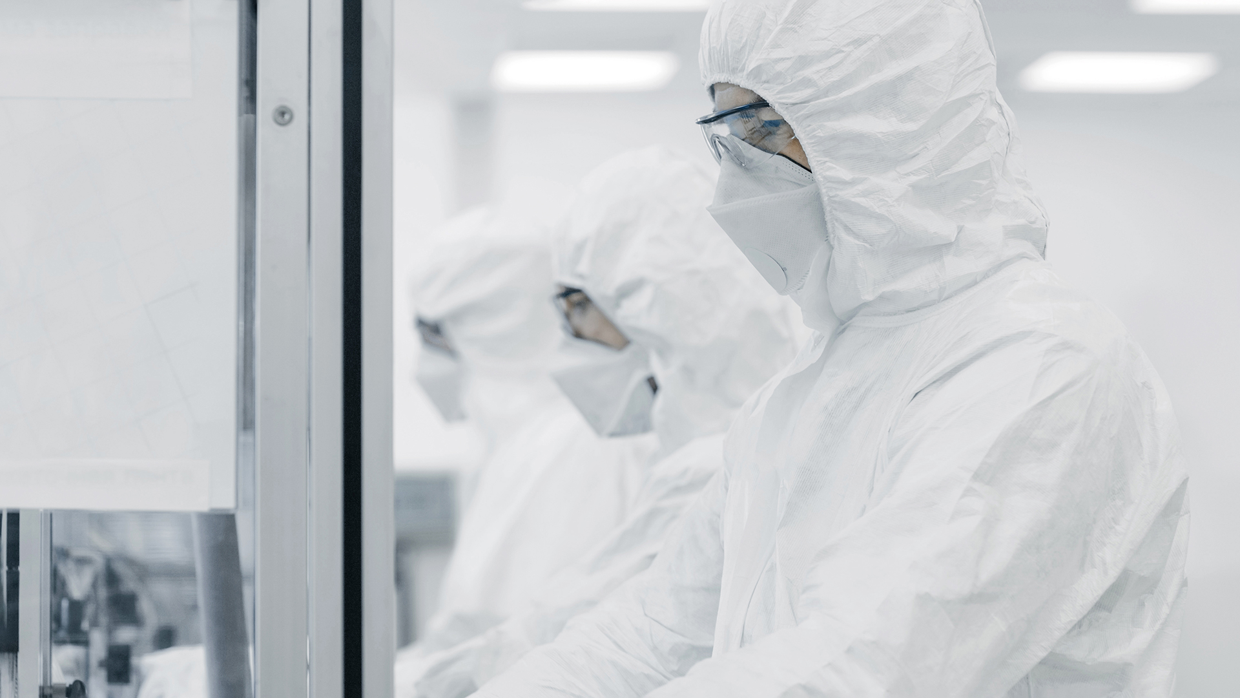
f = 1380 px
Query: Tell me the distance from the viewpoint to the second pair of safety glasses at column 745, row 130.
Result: 95.9 centimeters.
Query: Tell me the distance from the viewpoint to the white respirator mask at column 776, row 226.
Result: 96.3 centimeters.
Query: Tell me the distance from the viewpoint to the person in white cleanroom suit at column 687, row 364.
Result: 146.3 centimeters.
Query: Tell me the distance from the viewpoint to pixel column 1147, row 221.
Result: 169.8 centimeters.
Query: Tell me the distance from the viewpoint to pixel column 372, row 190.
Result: 85.2 centimeters.
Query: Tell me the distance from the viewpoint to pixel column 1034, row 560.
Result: 81.2 centimeters.
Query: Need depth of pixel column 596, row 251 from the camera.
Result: 152.4 centimeters.
